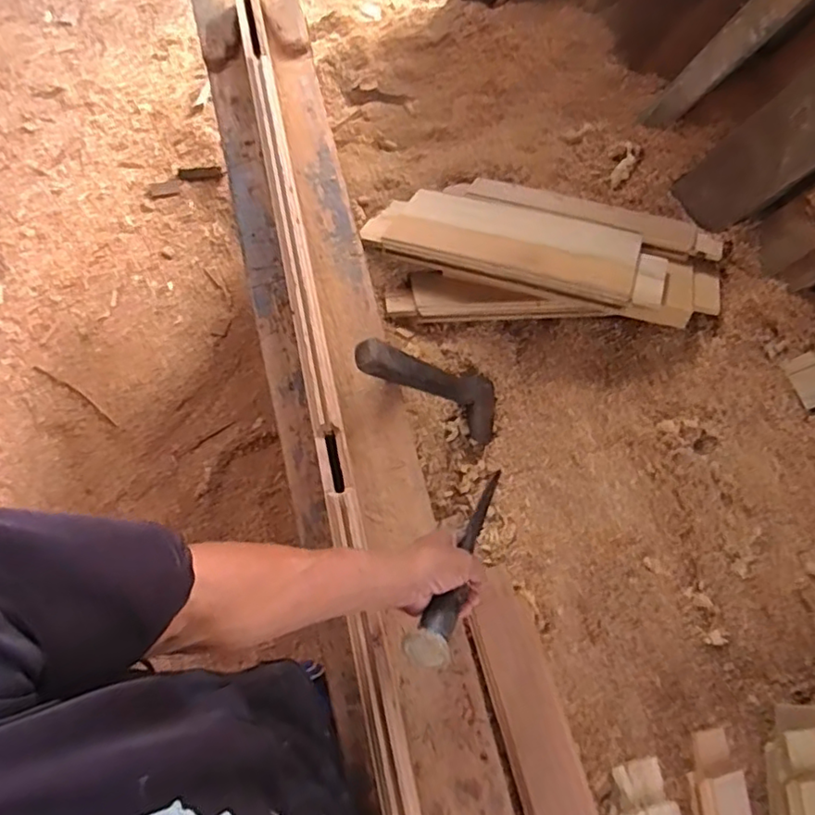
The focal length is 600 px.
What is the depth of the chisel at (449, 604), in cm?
67.6
